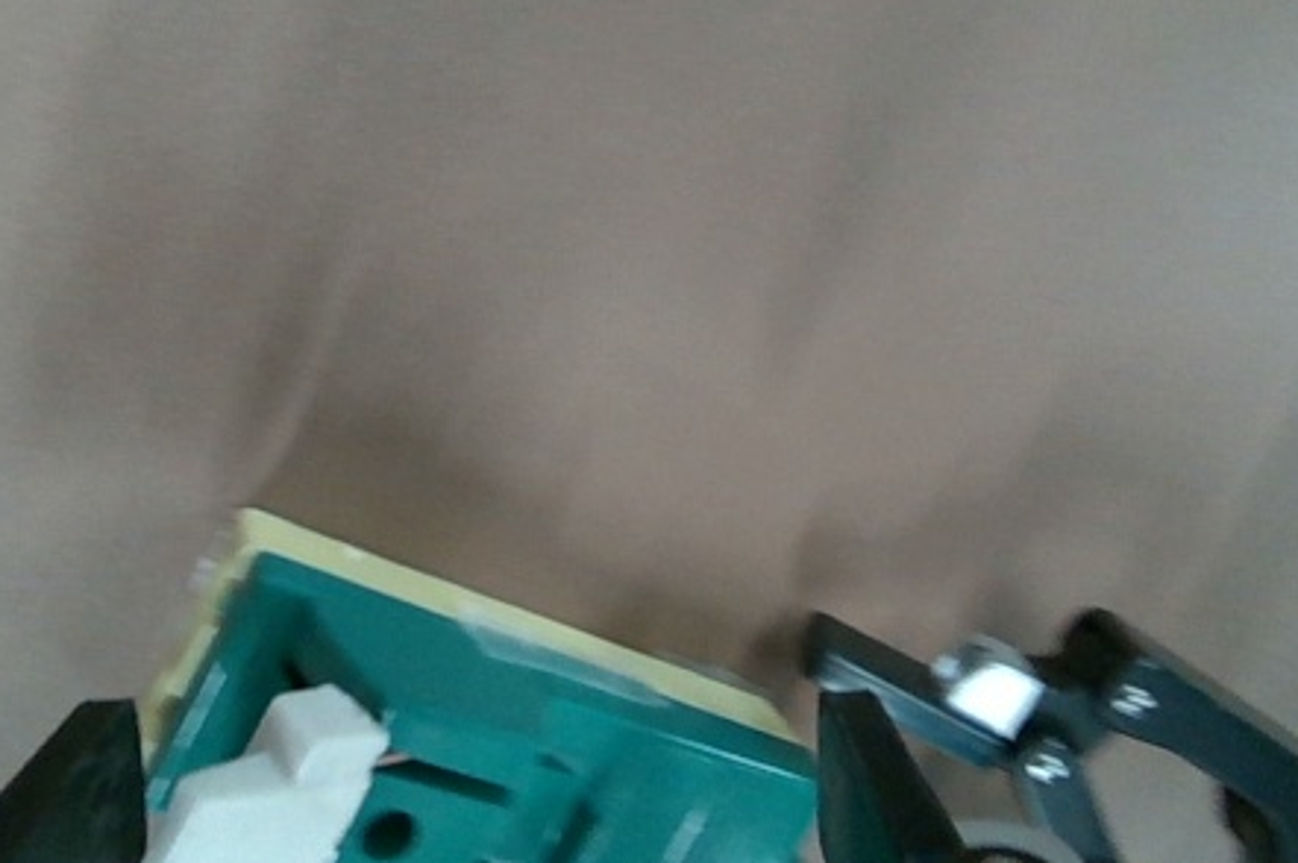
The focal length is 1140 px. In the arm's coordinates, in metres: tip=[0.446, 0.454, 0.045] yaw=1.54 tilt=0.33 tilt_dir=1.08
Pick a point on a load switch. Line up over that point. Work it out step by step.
Load switch: at (553, 767)
Spot straight below the gripper: (467, 674)
Offset right in the image ≈ 0.015 m
Offset up in the image ≈ -0.023 m
Image right, in the arm's axes = (cos(yaw), sin(yaw)) = (cos(1.54), sin(1.54)) = (0.031, 1.000)
Image up, in the arm's axes = (-sin(yaw), cos(yaw)) = (-1.000, 0.031)
Move = offset right × image right + offset up × image up = 0.015 × (0.031, 1.000) + (-0.023) × (-1.000, 0.031) = (0.023, 0.014) m
Target = tip + move = (0.446, 0.454) + (0.023, 0.014) = (0.469, 0.468) m
Distance to move = √(0.023² + 0.014²) = 0.027 m
Already lined up (within 0.02 m)? 0.027 ≥ 0.02, so no
